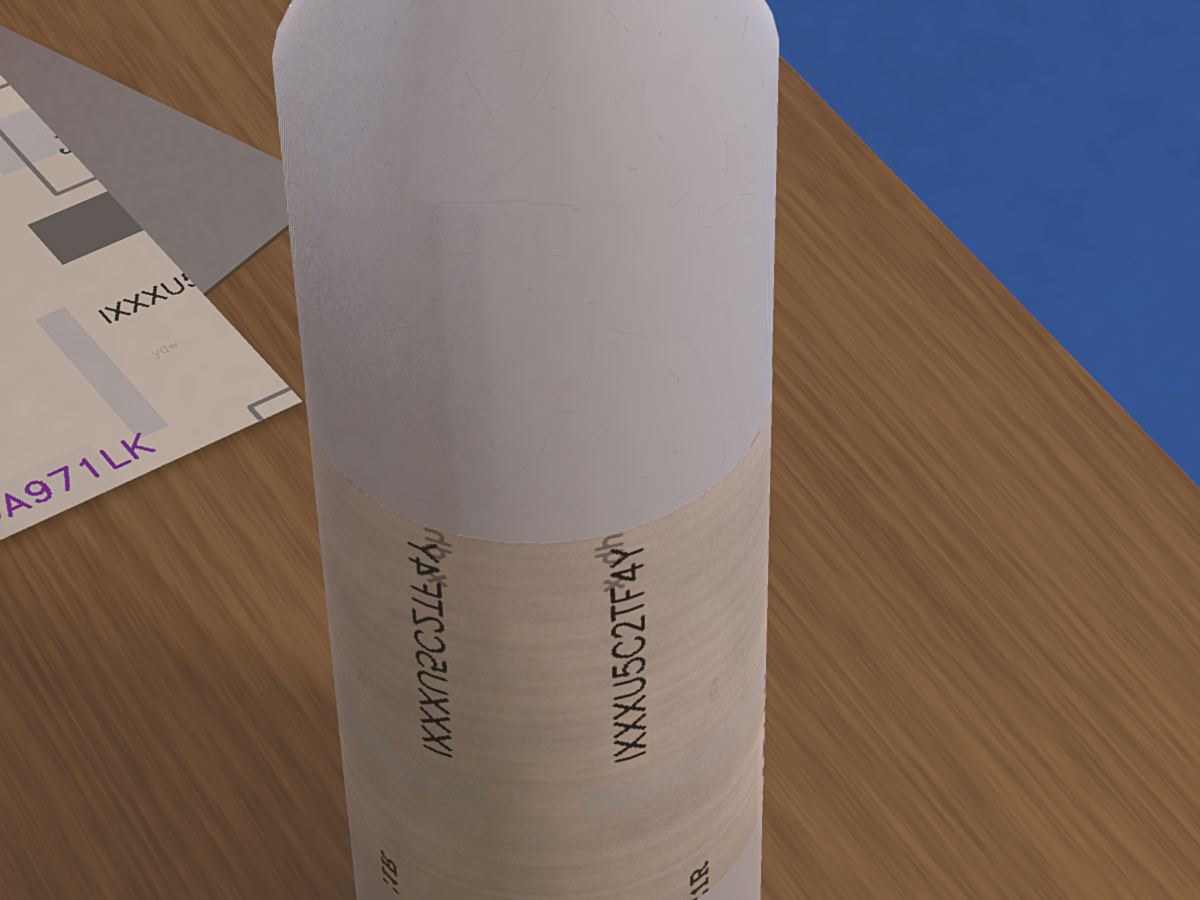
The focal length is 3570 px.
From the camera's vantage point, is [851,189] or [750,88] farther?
[851,189]

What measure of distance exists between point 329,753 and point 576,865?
123mm

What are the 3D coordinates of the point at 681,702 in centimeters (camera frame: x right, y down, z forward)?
(1.6, 4.8, 68.4)

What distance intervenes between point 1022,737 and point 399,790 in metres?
0.173

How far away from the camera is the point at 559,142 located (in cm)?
58.5

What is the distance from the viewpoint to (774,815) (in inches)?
31.36

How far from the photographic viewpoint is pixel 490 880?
709 mm

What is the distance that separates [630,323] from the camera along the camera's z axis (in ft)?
2.001

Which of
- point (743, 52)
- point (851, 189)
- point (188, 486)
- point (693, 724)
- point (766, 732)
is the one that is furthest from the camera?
point (851, 189)

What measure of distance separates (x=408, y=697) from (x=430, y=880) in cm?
5.3

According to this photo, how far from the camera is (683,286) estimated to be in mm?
611

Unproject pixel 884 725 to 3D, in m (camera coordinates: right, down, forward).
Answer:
(0.065, 0.063, 0.816)

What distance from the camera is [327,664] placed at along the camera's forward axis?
83.2 cm

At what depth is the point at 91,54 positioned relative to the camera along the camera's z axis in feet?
3.290

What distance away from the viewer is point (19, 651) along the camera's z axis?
837 mm

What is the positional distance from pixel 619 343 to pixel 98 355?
1.064 ft

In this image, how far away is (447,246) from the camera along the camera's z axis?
596 mm

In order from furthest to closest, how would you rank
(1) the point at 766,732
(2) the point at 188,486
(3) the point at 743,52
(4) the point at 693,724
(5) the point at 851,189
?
1. (5) the point at 851,189
2. (2) the point at 188,486
3. (1) the point at 766,732
4. (4) the point at 693,724
5. (3) the point at 743,52

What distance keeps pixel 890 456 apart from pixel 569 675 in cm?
23.1

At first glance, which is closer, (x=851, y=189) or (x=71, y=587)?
(x=71, y=587)

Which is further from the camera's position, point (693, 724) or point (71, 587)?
point (71, 587)

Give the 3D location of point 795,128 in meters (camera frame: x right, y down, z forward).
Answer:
(0.053, -0.088, 0.973)

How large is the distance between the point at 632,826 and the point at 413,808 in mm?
44
